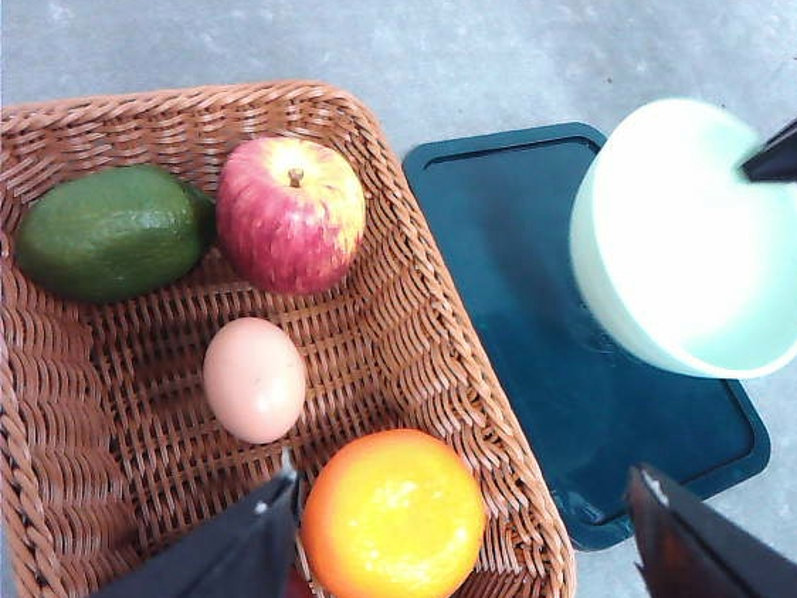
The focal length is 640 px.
- Once the image is turned upside down by a half-turn rotation, is the red-yellow apple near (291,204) on the right or left of the green avocado?
- left
- Sweeping a vertical line from the image's left edge toward its right, would it reach the tan egg near (253,371) before the green avocado?
- no
- Sliding the tan egg near (253,371) straight sideways out of the frame, which way is the shorter trip, right or left?
- left
